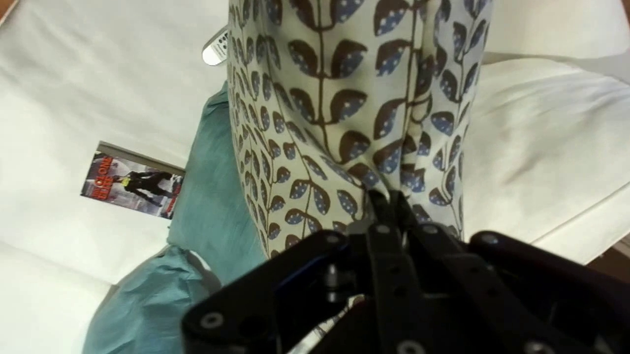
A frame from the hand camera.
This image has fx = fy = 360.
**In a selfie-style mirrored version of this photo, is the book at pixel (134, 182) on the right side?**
Yes.

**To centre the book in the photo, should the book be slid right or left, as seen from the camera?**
Right.

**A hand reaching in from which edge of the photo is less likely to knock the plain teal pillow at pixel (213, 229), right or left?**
Right.

